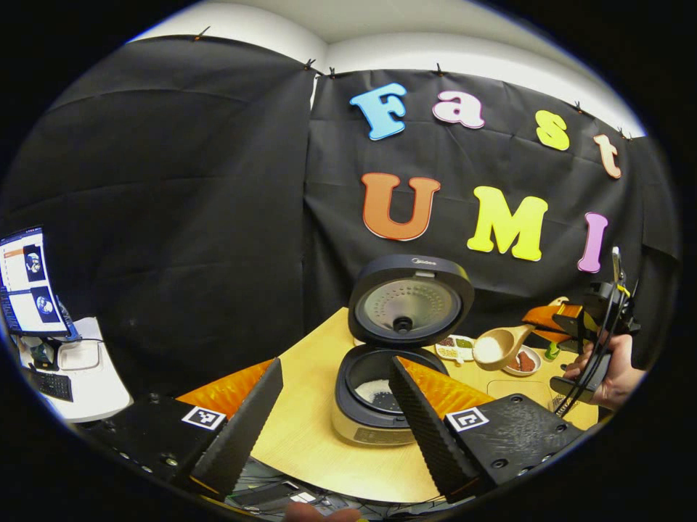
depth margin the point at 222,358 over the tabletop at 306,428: 44.2 cm
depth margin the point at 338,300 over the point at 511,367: 52.1 cm
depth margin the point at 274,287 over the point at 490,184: 21.2 cm
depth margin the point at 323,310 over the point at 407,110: 30.3 cm
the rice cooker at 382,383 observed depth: 43.1 cm
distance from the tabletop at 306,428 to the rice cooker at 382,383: 19.4 cm
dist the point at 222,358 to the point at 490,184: 132.5 cm
